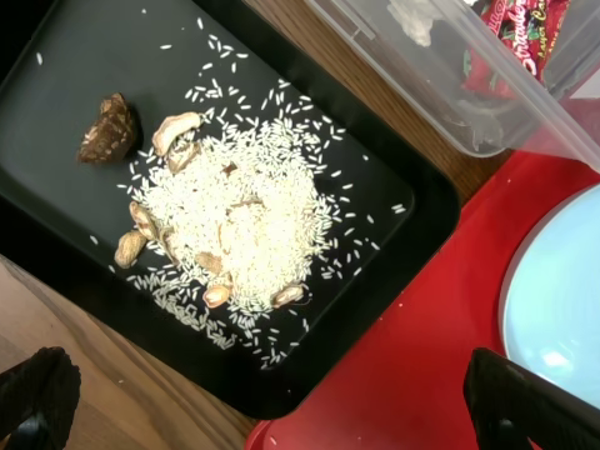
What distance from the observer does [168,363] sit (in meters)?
0.24

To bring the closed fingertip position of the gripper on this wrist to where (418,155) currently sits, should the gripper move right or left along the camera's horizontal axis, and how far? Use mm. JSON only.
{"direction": "right", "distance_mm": 72}

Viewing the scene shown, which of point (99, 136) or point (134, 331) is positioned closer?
point (99, 136)

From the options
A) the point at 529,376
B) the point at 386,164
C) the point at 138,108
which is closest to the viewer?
the point at 529,376

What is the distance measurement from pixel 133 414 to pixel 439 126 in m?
0.29

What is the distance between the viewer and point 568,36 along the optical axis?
0.26 meters

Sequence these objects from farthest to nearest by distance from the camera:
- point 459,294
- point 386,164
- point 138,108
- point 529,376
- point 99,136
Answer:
point 459,294 > point 386,164 > point 138,108 > point 99,136 > point 529,376

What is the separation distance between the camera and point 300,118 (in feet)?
0.82

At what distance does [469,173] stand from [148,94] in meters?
0.21

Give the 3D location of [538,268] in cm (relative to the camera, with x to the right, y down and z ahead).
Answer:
(16.3, 3.0, 28.9)

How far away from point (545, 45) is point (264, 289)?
0.23 meters

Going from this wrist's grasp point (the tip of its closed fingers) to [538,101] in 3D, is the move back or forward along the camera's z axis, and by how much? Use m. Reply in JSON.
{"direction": "forward", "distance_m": 0.068}

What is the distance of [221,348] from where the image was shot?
27.8cm

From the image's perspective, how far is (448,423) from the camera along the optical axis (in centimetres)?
31.1

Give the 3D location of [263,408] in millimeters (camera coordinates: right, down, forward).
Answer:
(-24, 116, 255)

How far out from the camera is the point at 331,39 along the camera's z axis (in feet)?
0.80

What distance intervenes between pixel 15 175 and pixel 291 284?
0.19 meters

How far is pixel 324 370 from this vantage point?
0.25 metres

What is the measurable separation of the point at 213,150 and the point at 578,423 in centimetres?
22.1

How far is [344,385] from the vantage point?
295 mm

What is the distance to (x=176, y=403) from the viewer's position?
0.29 m

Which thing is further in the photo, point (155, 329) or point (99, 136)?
point (155, 329)

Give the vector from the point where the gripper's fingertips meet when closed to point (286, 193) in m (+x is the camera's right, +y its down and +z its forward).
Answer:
(-0.001, -0.054, 0.163)

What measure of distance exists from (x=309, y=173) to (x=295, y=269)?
0.06m

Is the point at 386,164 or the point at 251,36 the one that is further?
the point at 386,164

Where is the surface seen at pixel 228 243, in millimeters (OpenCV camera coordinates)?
(-46, 12, 258)

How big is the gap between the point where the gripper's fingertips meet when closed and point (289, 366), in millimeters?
199
